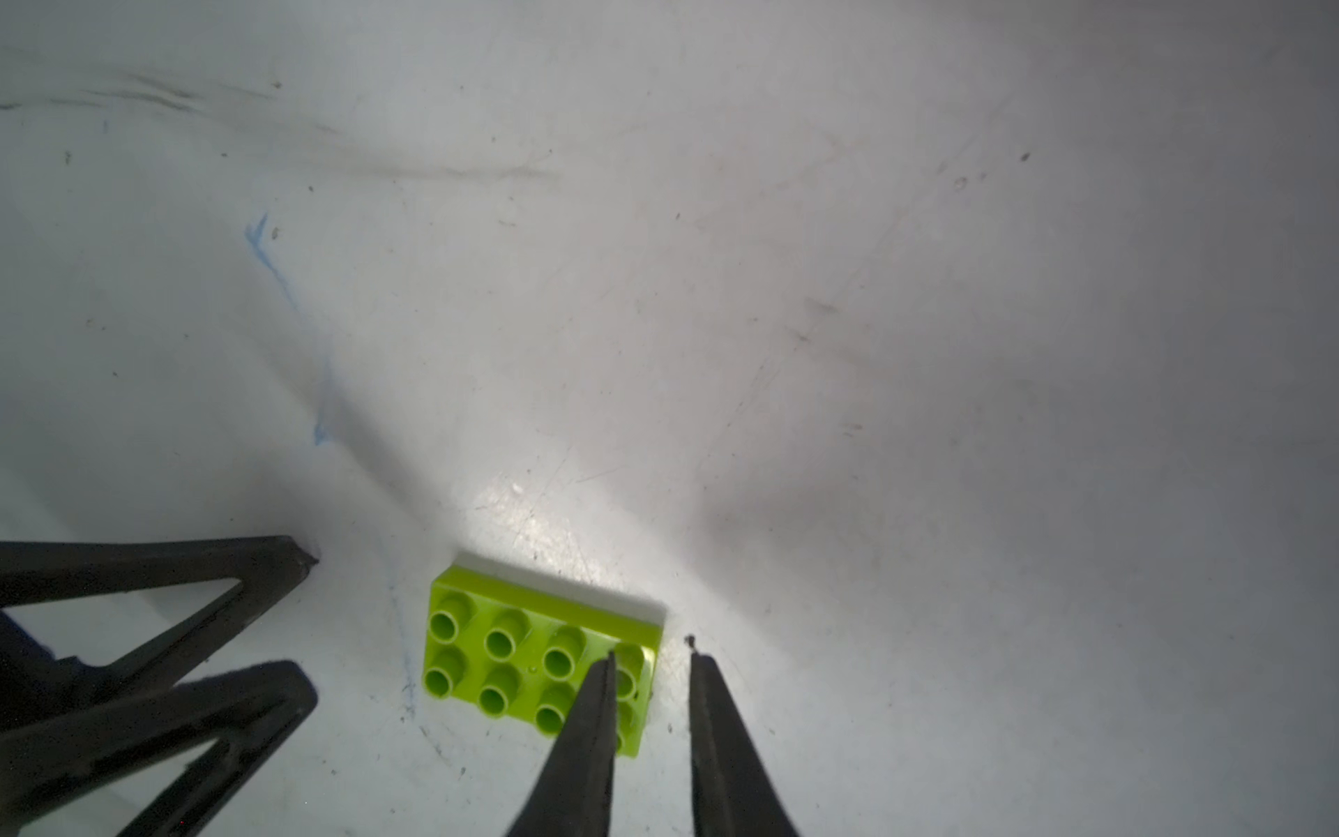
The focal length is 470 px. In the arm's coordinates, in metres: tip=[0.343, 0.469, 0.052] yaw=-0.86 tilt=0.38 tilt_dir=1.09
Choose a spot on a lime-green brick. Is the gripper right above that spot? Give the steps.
Lime-green brick: pixel (518, 643)
Where the gripper would land: (678, 608)
Offset right in the image ≈ -0.041 m
Offset up in the image ≈ -0.007 m
Image right, in the arm's axes = (cos(yaw), sin(yaw)) = (cos(-0.86), sin(-0.86)) = (0.652, -0.758)
Image up, in the arm's axes = (-sin(yaw), cos(yaw)) = (0.758, 0.652)
Move = offset right × image right + offset up × image up = -0.041 × (0.652, -0.758) + (-0.007) × (0.758, 0.652) = (-0.032, 0.027) m
Goal = tip + move = (0.343, 0.469) + (-0.032, 0.027) = (0.311, 0.496) m
Length of the move = √((-0.032)² + 0.027²) = 0.042 m
Lined up (within 0.02 m)? 0.042 ≥ 0.02, so no
